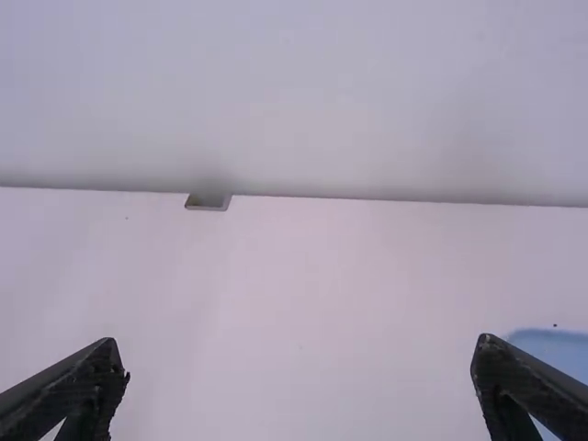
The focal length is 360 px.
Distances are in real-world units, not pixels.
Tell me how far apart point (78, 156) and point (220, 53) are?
0.298 m

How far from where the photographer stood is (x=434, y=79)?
385 mm

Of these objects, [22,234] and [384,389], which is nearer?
[384,389]

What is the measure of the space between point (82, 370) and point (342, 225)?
1.318 feet

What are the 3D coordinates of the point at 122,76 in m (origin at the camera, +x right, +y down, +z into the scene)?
(-0.209, -0.180, 0.433)

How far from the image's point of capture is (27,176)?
59.2 cm

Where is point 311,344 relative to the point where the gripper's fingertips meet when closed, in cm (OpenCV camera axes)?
(1.6, 8.7, 27.1)

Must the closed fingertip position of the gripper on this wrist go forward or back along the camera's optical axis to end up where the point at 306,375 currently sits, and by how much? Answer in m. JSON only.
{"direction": "forward", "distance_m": 0.253}

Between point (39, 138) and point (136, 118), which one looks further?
point (39, 138)

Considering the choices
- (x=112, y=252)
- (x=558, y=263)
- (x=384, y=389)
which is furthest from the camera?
(x=112, y=252)

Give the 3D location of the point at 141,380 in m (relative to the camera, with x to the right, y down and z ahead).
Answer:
(-0.154, 0.157, 0.359)

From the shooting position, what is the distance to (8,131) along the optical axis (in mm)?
524

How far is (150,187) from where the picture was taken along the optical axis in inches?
22.45

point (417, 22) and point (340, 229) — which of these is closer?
point (417, 22)

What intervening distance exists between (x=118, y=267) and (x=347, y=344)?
0.298 metres

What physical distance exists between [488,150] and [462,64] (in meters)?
0.119

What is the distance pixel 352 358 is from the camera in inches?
13.91

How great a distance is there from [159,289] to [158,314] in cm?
3.3

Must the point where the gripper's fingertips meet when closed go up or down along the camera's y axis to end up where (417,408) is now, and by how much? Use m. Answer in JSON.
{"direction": "down", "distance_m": 0.129}

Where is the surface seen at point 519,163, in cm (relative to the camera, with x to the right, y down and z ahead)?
(28.0, -7.6, 44.6)

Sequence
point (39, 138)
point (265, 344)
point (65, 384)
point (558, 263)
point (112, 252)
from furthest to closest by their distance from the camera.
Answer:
point (39, 138)
point (112, 252)
point (558, 263)
point (265, 344)
point (65, 384)

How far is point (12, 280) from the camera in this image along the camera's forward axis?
455 mm

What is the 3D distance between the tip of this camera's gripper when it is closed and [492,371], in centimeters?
4.7

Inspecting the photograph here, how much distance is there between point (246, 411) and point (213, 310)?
0.375 ft

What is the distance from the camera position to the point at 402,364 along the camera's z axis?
34.6 cm

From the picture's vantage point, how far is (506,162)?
0.446 metres

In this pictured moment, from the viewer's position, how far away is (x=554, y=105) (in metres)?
0.387
